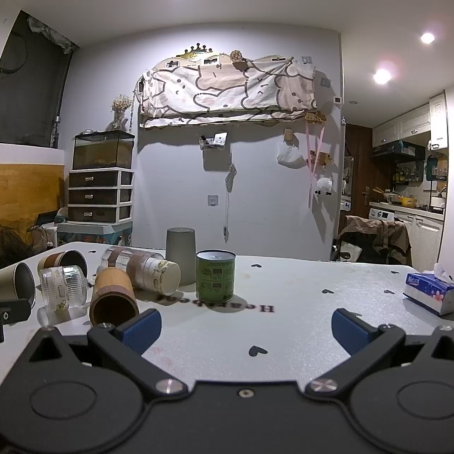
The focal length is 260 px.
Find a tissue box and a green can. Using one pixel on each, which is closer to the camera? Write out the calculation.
Tissue box: pixel (440, 297), depth ≈ 41.4 cm
Green can: pixel (214, 265), depth ≈ 46.2 cm
Depths: 41.4 < 46.2
Closer: tissue box
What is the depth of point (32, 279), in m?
0.370
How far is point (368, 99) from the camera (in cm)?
214.5
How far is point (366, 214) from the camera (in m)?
3.347
